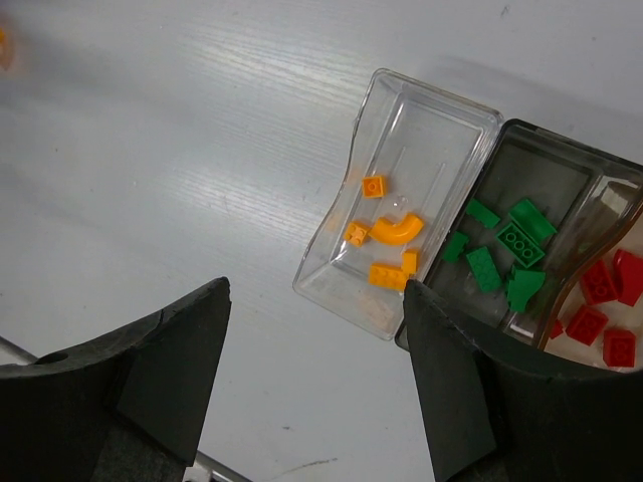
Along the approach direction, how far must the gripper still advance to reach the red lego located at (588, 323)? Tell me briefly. Approximately 5.1 cm.
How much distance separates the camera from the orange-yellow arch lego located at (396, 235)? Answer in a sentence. Its depth is about 30.6 cm.
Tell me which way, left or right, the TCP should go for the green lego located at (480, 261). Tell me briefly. Right, no doubt.
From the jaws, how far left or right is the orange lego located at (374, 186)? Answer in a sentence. I'd say 3.8 cm to the right.
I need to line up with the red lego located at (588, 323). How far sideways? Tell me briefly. About 18.7 cm to the right.
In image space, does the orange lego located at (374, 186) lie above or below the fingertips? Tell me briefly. In the picture, the orange lego located at (374, 186) is above the fingertips.
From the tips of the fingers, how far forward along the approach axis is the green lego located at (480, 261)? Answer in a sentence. That'd be 9.1 cm.
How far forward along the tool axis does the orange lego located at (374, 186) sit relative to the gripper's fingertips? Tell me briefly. Approx. 14.4 cm.
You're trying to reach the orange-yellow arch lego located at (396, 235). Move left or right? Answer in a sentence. Pretty sure it's right.
